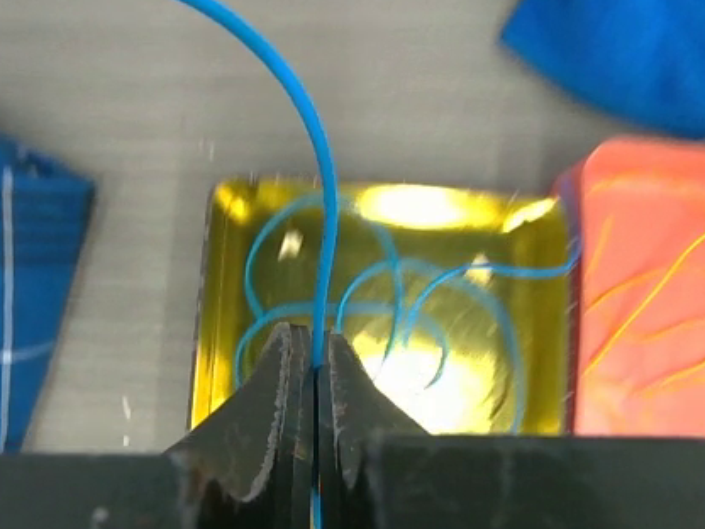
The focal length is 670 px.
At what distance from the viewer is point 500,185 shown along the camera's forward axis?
0.36m

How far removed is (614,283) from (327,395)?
297 mm

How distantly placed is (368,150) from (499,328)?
11.8 centimetres

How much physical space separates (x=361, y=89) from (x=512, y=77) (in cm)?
8.3

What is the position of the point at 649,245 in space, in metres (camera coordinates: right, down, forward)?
(0.159, -0.010, 0.360)

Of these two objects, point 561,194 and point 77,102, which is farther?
point 77,102

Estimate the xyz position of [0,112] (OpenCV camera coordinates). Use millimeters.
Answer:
(-195, -84, 360)

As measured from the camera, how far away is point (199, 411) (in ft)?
1.03

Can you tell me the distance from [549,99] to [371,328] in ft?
0.52

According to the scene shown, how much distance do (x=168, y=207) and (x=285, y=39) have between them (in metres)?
0.11

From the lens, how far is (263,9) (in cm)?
36.7

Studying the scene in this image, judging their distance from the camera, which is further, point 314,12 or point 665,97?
point 314,12

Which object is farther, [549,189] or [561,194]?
[549,189]

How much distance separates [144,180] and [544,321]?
8.77 inches

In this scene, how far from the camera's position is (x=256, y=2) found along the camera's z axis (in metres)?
0.37

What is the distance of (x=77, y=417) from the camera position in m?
0.35

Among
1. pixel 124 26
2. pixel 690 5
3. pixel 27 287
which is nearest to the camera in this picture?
pixel 27 287

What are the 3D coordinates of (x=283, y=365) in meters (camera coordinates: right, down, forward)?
(-0.012, 0.017, 0.113)

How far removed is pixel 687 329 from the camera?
35.8 centimetres

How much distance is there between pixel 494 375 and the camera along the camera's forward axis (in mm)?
352

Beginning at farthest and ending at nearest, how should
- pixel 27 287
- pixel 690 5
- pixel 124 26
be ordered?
pixel 124 26, pixel 690 5, pixel 27 287

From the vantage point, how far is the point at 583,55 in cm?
34.4

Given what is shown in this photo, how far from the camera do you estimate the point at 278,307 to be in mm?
352
